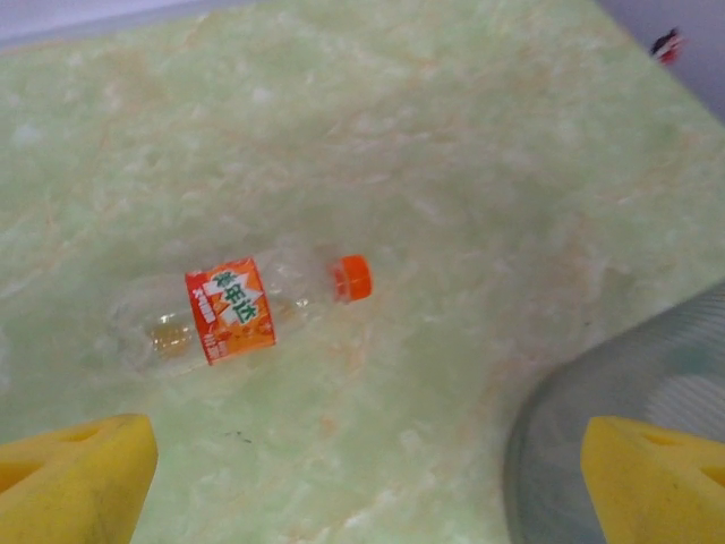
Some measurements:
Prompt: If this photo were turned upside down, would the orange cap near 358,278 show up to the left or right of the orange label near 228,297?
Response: left

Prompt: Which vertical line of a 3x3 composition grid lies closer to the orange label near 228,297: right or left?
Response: left

